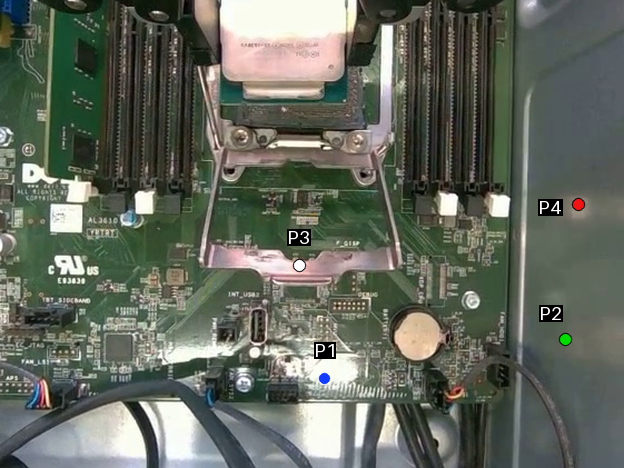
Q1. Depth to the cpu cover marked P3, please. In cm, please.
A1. Maybe 18.2 cm.

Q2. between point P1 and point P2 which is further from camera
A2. Point P1, by depth.

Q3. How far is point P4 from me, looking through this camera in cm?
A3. 14.8 cm.

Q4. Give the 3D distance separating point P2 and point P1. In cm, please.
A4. Around 9.2 cm, point to point.

